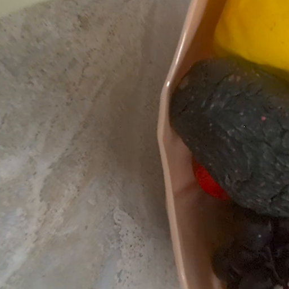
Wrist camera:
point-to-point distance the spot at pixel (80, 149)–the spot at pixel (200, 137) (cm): 6.1
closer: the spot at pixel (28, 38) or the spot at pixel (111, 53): spot at pixel (28, 38)
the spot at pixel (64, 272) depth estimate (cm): 17.8
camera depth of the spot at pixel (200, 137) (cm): 15.3
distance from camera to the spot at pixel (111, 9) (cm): 19.7
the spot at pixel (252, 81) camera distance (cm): 14.6
